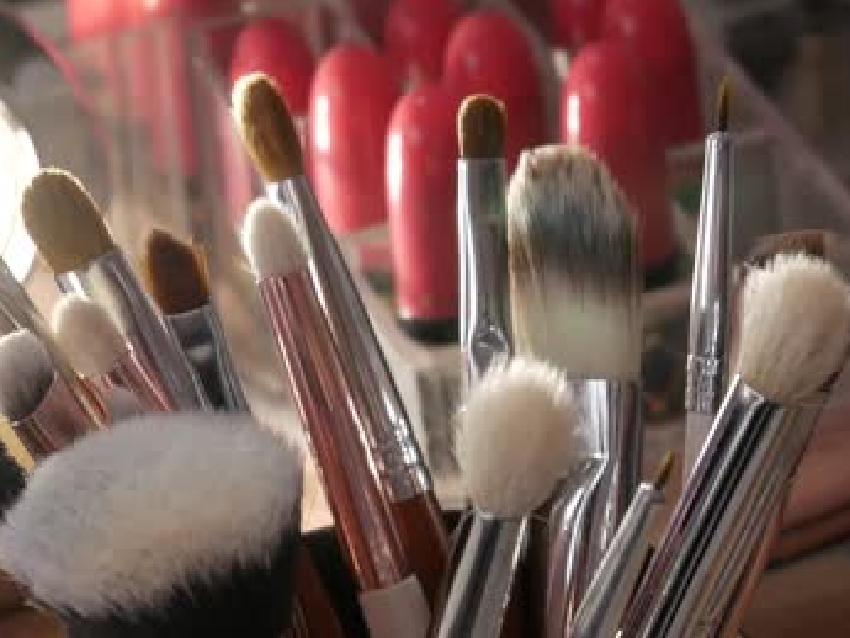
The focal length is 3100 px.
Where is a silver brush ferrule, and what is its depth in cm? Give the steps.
Position in the image: (710, 296)
Edges: (688, 474), (720, 134)
Span in pixels = sqrt((720 - 688)^2 + (474 - 134)^2) = 342 px
Physical span: about 6.0 cm
Depth = focal length * physical span / span in pixels = 3100 * 6.0 / 342 = 54.4 cm
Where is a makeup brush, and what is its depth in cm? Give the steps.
Position in the image: (346, 331)
Edges: (252, 75), (439, 582)
Span in pixels = sqrt((439 - 252)^2 + (582 - 75)^2) = 540 px
Physical span: about 9.4 cm
Depth = focal length * physical span / span in pixels = 3100 * 9.4 / 540 = 54.0 cm
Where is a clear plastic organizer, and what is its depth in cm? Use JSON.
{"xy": [353, 18], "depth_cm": 75.8}
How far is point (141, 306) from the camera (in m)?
0.53
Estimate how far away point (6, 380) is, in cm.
50.9
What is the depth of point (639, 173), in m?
0.67
